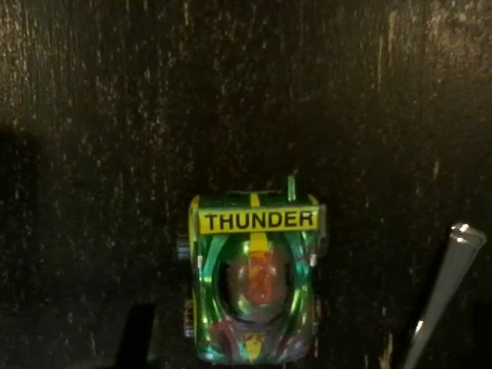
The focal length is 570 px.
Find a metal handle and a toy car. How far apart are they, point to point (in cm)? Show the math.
Metal handle: at (465, 243), depth: about 27.2 cm
Toy car: at (253, 243), depth: about 22.8 cm
Difference in the image plane: about 10.4 cm
Depth difference = 27.2 - 22.8 = 4.4 cm
Total distance = sqrt(difference in the image plane^2 + depth difference^2) = sqrt(10.4^2 + 4.4^2) = 11.3 cm
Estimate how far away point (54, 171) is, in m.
0.255
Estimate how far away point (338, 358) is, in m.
0.281
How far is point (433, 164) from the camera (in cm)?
26.5
